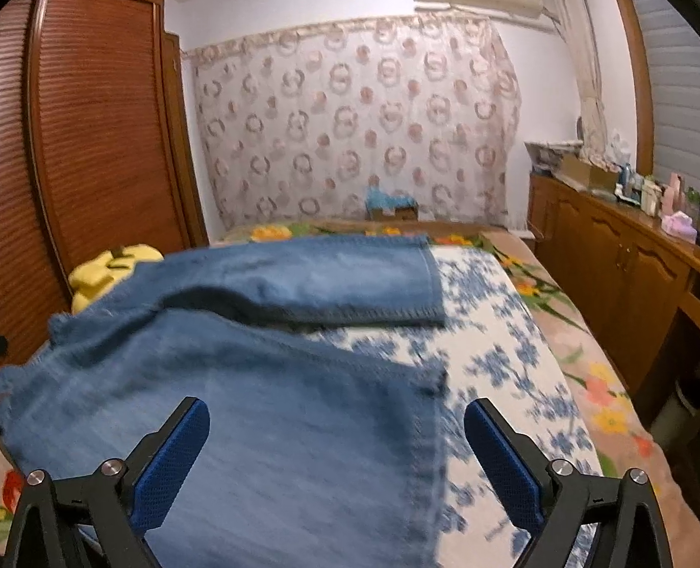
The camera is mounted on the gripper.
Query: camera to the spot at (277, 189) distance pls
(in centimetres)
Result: 211.8 centimetres from the camera.
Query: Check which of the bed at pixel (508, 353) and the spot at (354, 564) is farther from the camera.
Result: Probably the bed at pixel (508, 353).
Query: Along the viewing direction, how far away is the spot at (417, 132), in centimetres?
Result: Somewhere near 185.2 centimetres.
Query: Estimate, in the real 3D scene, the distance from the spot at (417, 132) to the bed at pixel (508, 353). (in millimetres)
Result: It's about 1932 millimetres.
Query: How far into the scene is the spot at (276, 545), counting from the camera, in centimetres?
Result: About 12.0 centimetres.
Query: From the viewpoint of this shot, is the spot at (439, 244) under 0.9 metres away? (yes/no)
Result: No
